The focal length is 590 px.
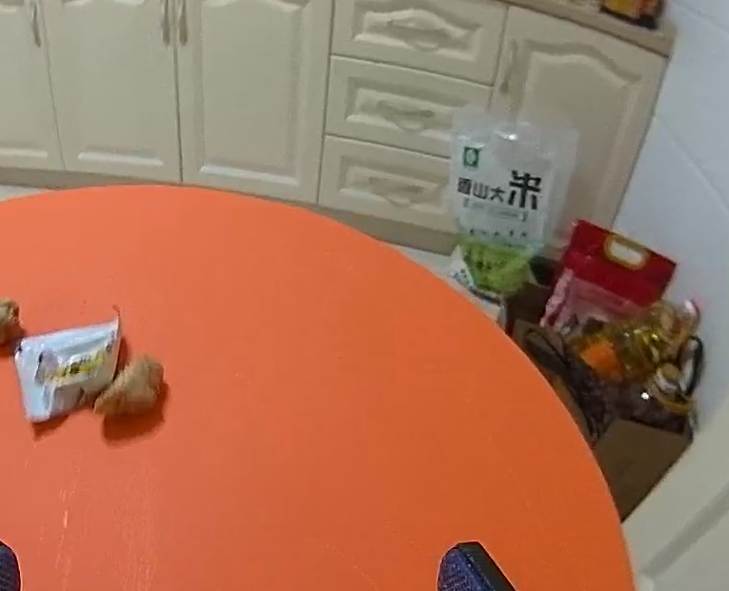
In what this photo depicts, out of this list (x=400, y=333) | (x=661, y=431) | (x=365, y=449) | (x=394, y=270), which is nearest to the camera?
(x=365, y=449)

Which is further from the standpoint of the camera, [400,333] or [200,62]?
[200,62]

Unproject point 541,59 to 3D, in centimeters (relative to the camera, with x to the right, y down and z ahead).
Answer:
(46.0, -58.7, 133.5)

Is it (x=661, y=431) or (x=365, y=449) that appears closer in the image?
(x=365, y=449)

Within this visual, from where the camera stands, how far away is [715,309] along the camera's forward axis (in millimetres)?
955

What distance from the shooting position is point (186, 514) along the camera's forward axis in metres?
0.224

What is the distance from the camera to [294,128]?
61.07 inches

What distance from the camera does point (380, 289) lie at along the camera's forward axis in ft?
1.203

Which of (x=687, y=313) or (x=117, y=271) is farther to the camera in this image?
(x=687, y=313)

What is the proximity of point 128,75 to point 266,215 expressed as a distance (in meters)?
1.355

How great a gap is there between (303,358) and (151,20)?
1.429 m

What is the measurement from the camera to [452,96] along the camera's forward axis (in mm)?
1436

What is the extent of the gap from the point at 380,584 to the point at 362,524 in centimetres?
2.9

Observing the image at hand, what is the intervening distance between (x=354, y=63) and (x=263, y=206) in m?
1.129

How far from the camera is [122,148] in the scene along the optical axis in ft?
5.385

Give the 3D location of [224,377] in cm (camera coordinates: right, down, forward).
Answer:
(-7.1, 4.1, 28.9)

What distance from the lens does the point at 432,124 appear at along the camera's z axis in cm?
149.0

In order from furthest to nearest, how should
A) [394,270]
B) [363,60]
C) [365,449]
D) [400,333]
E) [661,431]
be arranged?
[363,60]
[661,431]
[394,270]
[400,333]
[365,449]

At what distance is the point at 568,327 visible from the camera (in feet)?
3.673

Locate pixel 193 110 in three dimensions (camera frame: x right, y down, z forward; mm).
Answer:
(-450, -531, 1549)

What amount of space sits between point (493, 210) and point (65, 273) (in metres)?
1.271

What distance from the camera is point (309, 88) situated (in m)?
1.476

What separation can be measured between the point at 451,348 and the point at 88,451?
204 mm
